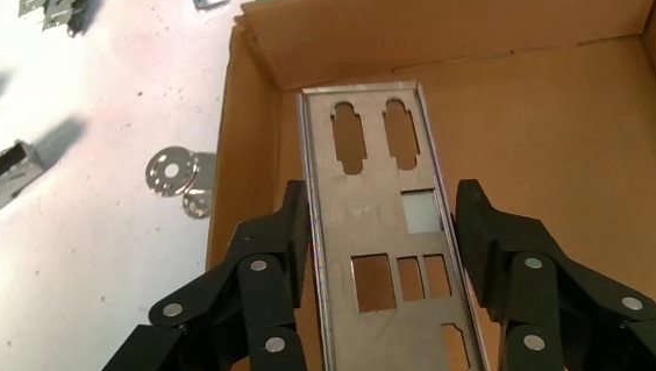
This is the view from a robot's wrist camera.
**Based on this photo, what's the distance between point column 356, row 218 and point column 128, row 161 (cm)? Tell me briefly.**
About 31.3 cm, straight-line.

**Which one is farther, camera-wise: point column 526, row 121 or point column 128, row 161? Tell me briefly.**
Farther: point column 128, row 161

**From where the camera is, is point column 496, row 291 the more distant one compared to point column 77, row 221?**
No

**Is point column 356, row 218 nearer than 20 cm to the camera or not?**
Yes

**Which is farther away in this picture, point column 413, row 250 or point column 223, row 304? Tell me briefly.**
The more distant is point column 413, row 250.

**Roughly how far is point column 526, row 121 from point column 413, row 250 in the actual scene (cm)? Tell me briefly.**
Around 11.0 cm.

